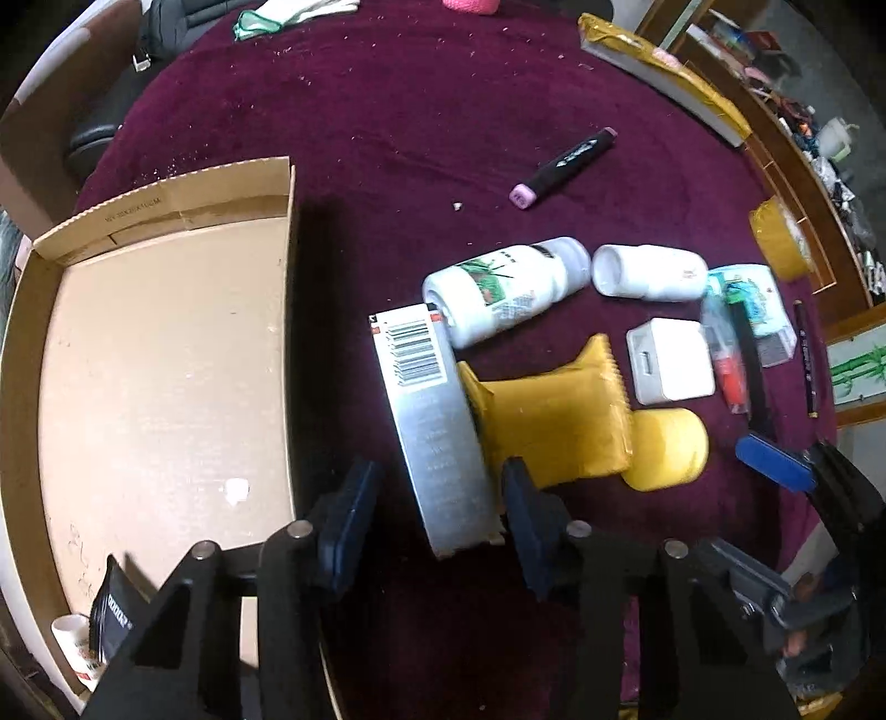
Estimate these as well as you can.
Seen from the camera, is the motion right or left when the hand shifts sideways from where the barcode is to where the yellow packet at (554, 421) is?
A: right B: left
-> A
Splitting the image down the middle and listing items per half, on which half's list, right or left, does the white square box at (670, 360) appear?
A: left B: right
-> B
The white square box at (670, 360) should sit in the middle of the final image. Trimming is not allowed, only adding canvas: which side, right or left?
A: left B: right
-> B
